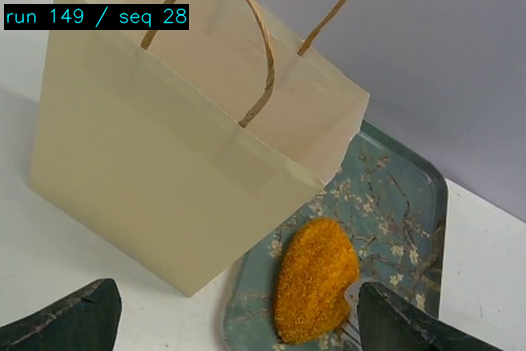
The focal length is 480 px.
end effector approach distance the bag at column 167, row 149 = 192 millimeters.
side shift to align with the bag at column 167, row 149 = 60 millimeters to the left.
